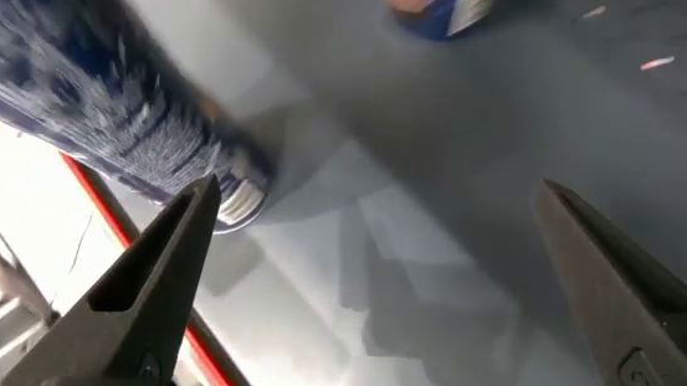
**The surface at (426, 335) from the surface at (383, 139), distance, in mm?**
about 133 millimetres

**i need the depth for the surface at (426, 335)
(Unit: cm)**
about 23.8 centimetres

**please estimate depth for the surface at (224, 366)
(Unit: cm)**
about 24.0 centimetres

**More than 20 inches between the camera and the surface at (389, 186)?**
no

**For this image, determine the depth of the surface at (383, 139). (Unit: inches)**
about 11.2 inches

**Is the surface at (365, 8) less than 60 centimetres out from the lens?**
yes

